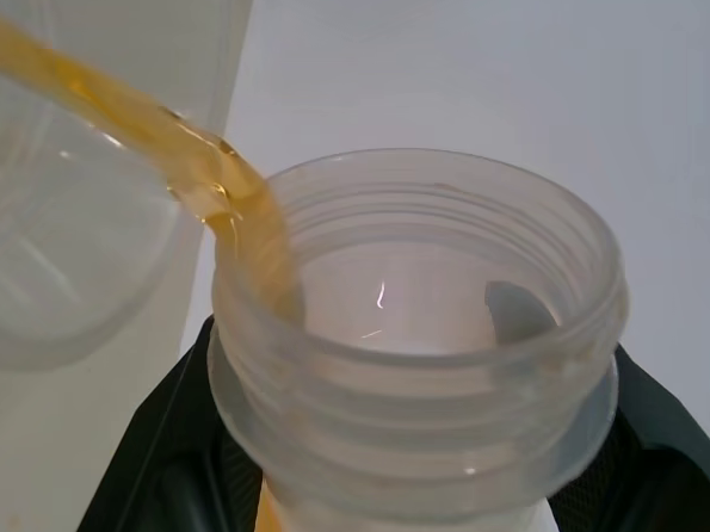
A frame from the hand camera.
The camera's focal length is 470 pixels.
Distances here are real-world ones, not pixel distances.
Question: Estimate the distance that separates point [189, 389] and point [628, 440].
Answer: 6.3 cm

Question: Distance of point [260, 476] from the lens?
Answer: 7.2 cm

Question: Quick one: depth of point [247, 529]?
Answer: 7.4 cm

